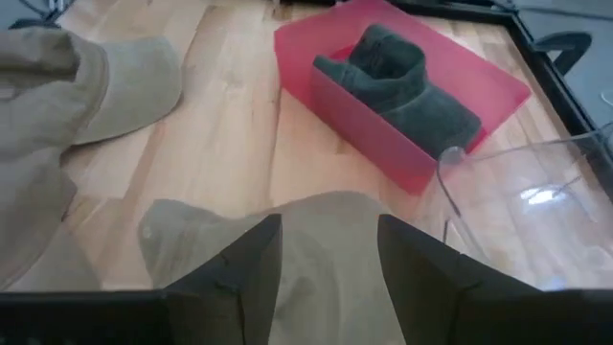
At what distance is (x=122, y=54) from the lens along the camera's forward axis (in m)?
0.336

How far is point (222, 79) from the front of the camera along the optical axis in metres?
0.400

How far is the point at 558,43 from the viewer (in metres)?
0.485

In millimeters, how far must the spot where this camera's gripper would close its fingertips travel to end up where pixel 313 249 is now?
136

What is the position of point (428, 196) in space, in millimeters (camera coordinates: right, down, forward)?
(131, 24, 328)

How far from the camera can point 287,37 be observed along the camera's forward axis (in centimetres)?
37.0

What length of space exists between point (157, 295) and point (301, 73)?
0.346m

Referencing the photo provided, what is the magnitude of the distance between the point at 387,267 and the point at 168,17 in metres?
0.510

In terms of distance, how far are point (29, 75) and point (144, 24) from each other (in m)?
0.172

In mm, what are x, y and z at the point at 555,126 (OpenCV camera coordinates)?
(341, -65, 418)

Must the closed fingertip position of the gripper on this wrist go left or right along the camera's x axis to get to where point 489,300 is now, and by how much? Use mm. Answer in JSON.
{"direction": "right", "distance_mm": 22}

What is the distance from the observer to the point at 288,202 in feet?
1.008

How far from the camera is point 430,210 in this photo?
31.9cm

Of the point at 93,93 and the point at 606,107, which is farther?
the point at 606,107

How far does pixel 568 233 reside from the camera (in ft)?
1.056

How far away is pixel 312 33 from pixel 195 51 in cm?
16.4

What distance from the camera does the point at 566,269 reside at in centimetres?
29.8

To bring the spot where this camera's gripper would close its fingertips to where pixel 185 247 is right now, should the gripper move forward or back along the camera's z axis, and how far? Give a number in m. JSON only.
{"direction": "forward", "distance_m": 0.100}

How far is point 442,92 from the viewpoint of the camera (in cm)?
35.7

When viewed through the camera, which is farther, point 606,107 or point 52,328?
point 606,107

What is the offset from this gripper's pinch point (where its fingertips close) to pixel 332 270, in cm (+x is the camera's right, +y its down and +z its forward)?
(1.1, 5.5, 12.7)

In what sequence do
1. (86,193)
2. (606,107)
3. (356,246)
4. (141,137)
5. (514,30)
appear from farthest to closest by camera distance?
1. (606,107)
2. (514,30)
3. (141,137)
4. (86,193)
5. (356,246)

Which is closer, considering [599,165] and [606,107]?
[599,165]

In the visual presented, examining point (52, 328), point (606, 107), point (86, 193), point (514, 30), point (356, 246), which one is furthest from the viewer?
point (606, 107)

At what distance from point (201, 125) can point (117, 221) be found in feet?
0.440

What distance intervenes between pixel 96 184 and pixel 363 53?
32.8 cm

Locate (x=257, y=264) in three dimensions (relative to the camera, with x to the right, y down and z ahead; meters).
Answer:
(-0.010, 0.020, 0.068)
